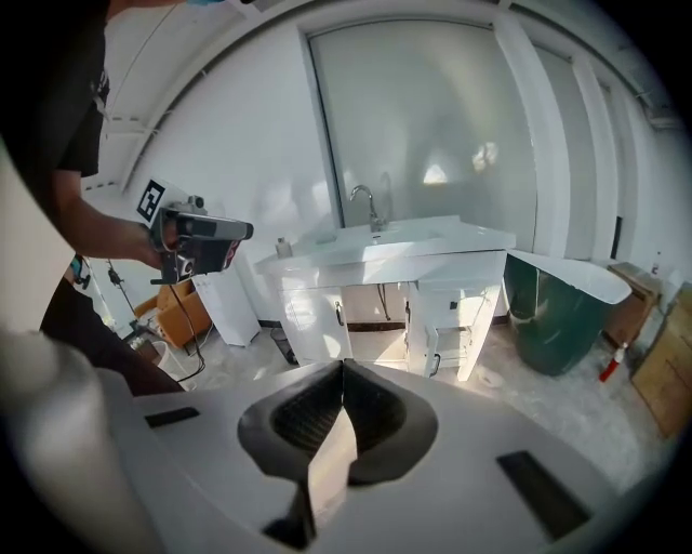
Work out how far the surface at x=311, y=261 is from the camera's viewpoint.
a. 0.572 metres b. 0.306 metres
a
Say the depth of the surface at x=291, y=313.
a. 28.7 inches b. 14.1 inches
a
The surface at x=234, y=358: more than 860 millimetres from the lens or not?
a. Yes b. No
a
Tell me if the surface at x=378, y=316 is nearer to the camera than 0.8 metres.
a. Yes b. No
b
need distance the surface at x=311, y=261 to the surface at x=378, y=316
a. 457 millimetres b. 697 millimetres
b
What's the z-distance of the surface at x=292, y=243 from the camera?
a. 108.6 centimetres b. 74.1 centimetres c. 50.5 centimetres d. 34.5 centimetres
a
